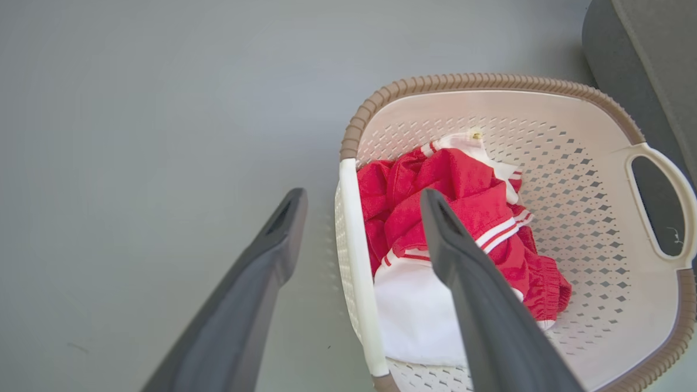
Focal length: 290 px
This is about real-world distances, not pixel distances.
Prompt: What's the spatial distance between point (454, 161) and point (539, 302)?
Response: 14.4 cm

Prompt: Point (558, 297) — depth?
Response: 25.0 cm

Prompt: Find out if point (518, 275) is farther than 50 cm from the camera
Answer yes or no.
Response: no

Prompt: From where this photo was taken, how far away is point (454, 161)?
Response: 24.7 cm

Prompt: How long would a straight line from point (441, 173) to point (550, 297) be?
Response: 14.4 cm

Prompt: Distance of point (441, 173) from the lens?
Response: 25.8 cm

